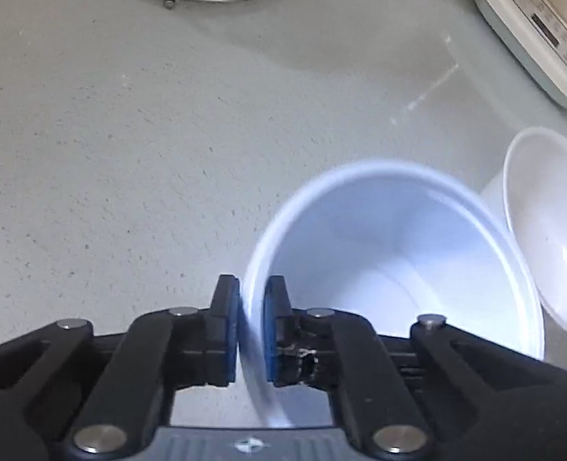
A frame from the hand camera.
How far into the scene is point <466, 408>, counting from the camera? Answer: Approximately 7.2 centimetres.
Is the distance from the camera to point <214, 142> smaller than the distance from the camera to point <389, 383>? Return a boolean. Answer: False
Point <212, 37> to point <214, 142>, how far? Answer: Approximately 6.3 centimetres.
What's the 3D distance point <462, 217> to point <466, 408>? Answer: Approximately 13.5 centimetres.
